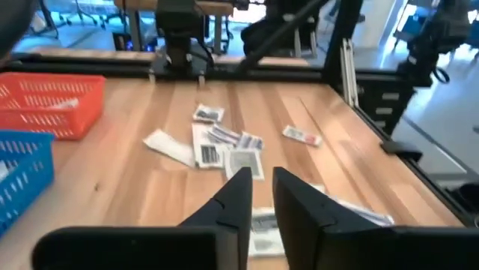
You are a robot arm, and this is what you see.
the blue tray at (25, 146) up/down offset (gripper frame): down by 4.6 cm
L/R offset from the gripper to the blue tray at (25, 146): left by 25.1 cm
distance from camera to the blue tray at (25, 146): 26.7 cm
